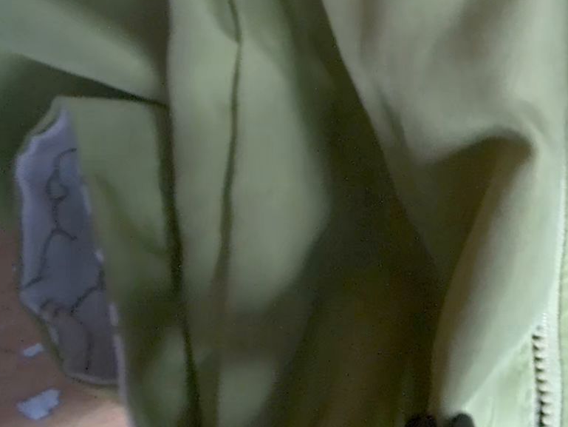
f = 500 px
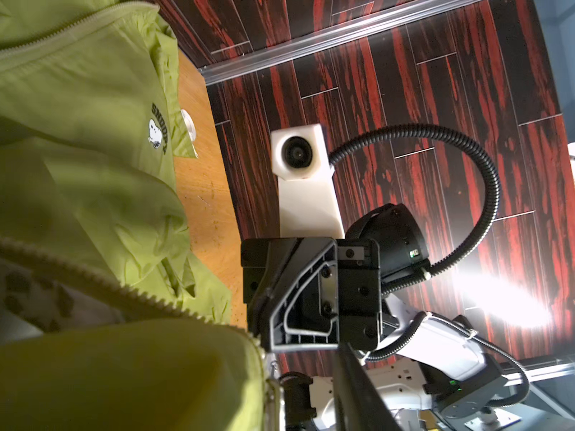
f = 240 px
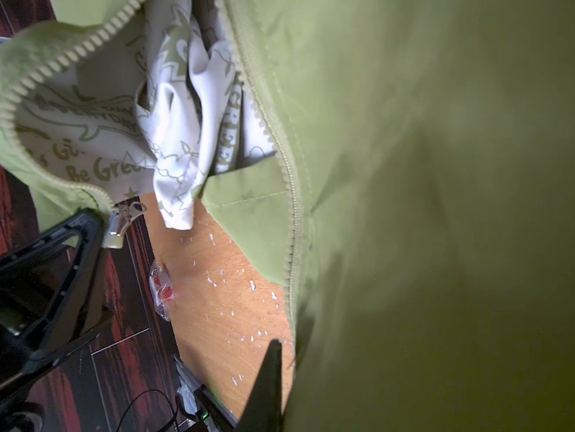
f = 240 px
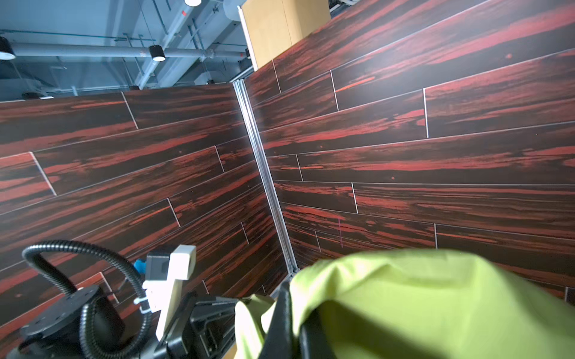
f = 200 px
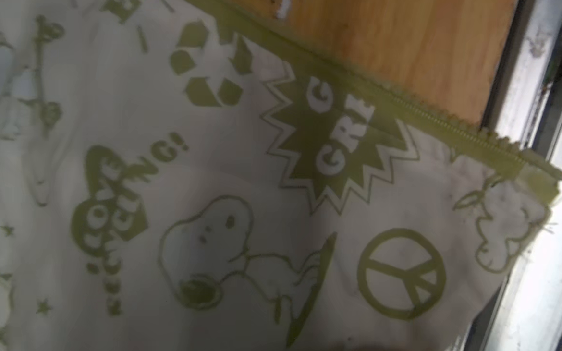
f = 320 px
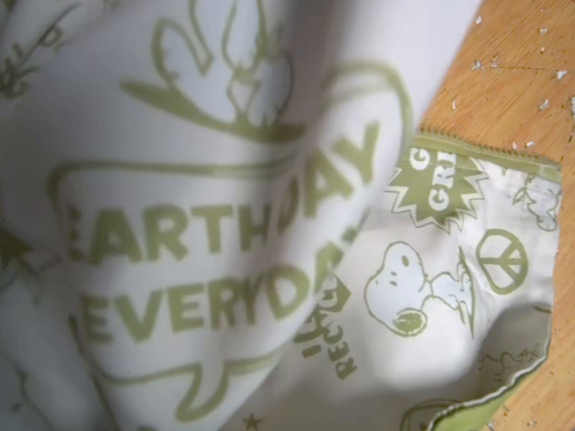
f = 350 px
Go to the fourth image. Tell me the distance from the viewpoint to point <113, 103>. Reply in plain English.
Its depth is about 598 mm.
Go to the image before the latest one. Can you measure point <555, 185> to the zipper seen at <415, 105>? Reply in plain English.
Around 48 mm, point to point.
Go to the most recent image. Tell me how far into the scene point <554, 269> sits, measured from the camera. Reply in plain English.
That's 161 mm.
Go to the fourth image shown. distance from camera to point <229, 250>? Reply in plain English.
I'd estimate 877 mm.
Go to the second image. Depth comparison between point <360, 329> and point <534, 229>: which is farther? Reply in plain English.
My answer is point <534, 229>.
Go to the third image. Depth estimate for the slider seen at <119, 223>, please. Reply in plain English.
I'd say 165 mm.
